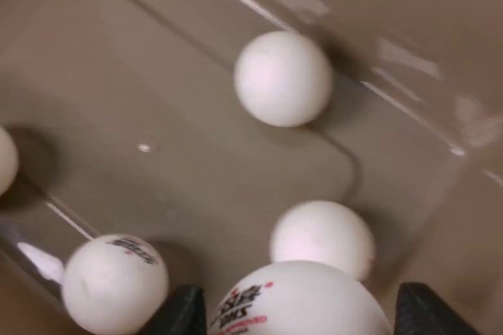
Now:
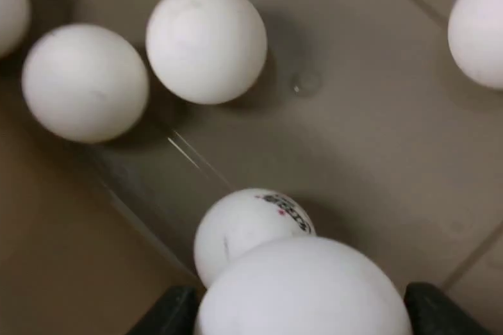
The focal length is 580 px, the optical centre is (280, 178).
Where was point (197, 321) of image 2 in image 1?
on the gripper
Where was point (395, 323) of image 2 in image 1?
on the gripper
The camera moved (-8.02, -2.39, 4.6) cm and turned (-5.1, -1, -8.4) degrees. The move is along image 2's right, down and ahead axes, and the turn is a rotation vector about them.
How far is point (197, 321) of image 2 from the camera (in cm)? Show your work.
In image 1: it moves with the camera, so can't triangulate
Depth ≈ 10.5 cm
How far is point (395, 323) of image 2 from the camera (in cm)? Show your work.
In image 1: it moves with the camera, so can't triangulate
Depth ≈ 10.0 cm
